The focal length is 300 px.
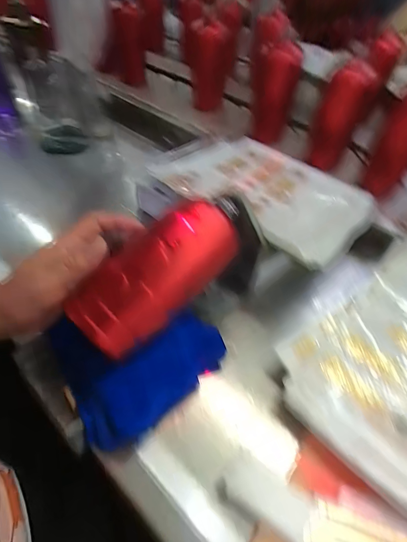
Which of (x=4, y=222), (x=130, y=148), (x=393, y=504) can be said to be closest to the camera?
(x=393, y=504)

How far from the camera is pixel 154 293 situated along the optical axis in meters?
0.26

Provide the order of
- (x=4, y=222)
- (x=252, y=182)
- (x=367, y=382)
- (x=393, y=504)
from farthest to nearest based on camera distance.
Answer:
(x=4, y=222) > (x=252, y=182) > (x=367, y=382) > (x=393, y=504)

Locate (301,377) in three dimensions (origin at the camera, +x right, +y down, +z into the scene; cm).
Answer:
(9.6, 10.4, 29.7)

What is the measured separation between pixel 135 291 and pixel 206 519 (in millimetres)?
190

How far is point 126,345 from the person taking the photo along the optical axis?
0.839 ft

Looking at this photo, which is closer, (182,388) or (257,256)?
(182,388)

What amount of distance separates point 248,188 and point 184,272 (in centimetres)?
25.9

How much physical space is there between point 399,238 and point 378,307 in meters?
0.13

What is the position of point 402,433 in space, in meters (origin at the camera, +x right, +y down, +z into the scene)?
(0.180, 0.148, 0.276)

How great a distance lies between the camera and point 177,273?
265mm

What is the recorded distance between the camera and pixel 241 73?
2.940ft

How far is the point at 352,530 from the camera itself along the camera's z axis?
23.5cm

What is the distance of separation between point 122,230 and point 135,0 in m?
0.72

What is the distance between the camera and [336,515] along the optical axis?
0.24 m

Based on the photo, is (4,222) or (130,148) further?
(4,222)

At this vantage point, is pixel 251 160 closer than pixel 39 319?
No

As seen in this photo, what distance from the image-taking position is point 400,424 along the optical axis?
0.927ft

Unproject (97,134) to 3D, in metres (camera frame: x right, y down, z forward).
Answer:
(-0.228, -0.295, 0.654)

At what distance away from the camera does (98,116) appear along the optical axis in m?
0.74

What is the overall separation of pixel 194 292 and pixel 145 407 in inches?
4.46

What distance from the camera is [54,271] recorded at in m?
0.24

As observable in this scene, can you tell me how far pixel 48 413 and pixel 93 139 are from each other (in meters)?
0.57
